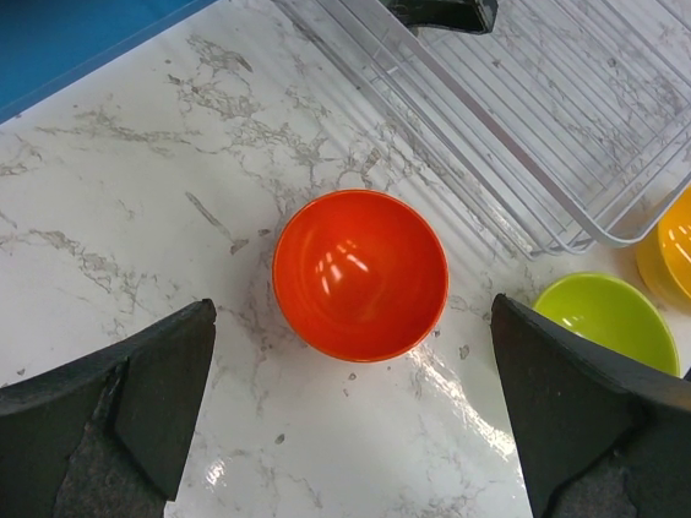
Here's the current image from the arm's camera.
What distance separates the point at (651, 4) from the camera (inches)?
~19.8 inches
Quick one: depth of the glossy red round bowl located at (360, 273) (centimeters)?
~33.3 centimeters
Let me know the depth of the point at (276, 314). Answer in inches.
~13.5 inches
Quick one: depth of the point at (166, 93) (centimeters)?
~38.4 centimeters
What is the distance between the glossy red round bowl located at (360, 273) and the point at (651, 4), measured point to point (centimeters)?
~46.4 centimeters
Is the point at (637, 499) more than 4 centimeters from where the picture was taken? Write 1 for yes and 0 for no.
1
